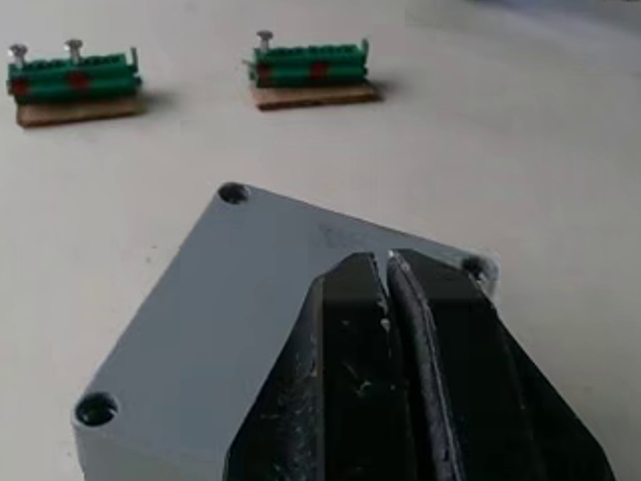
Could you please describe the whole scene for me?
A grey box with holes at its corners sits on a pale surface, with the black gripper fingers in front of it. Behind it are two green parts with red marks and metal screws, each resting on a thin brown base.

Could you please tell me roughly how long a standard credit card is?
A standard credit card is about 8.6 centimetres long.

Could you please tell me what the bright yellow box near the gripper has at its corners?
The box is actually grey; its corners have holes.

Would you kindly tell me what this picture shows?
The picture shows a black gripper over a grey box on a pale surface, with two small green parts behind it.

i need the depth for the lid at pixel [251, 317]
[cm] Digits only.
17.0

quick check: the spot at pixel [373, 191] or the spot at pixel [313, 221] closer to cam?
spot at pixel [313, 221]

